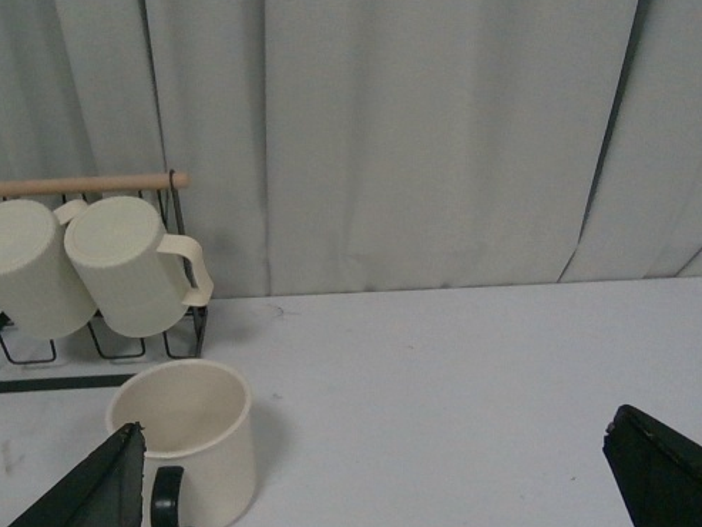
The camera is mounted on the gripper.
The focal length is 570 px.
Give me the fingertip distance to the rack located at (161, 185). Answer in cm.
43.4 centimetres in a straight line.
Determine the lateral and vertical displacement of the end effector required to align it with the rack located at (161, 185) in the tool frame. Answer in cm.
To center the rack located at (161, 185) on the tool axis, the gripper moves 13.6 centimetres to the left and 9.3 centimetres down.
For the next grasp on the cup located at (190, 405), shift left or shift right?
Left!
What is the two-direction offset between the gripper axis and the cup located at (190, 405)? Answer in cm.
The sideways and vertical offset from the gripper's axis to the cup located at (190, 405) is 9.7 centimetres to the left and 21.4 centimetres down.
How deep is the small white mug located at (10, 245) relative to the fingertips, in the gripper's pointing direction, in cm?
31.4 centimetres more.
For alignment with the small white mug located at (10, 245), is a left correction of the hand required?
Yes
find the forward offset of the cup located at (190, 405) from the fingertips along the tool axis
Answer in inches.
About 10.0 inches.
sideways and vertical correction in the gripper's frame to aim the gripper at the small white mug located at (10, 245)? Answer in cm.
Shift 23.4 centimetres to the left and 11.0 centimetres down.
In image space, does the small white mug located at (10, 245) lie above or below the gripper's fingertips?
In the photo, the small white mug located at (10, 245) is above the gripper's fingertips.
